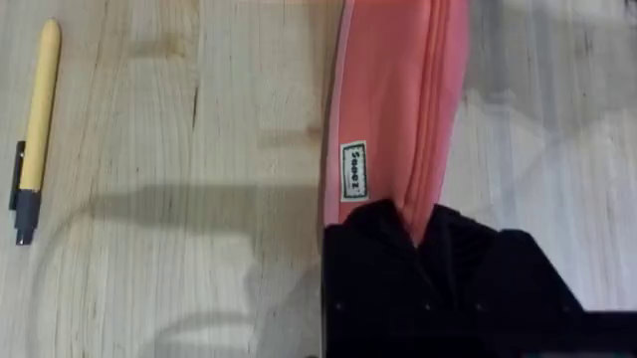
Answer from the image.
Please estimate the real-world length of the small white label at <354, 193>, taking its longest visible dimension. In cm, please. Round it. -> Best guess, 3 cm.
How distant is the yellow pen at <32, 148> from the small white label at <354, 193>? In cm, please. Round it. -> Looks like 20 cm.
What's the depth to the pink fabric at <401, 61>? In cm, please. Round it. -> Estimated at 19 cm.
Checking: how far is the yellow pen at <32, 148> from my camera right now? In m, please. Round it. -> Roughly 0.22 m.
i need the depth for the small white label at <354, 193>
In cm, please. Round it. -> Roughly 20 cm from the viewpoint.
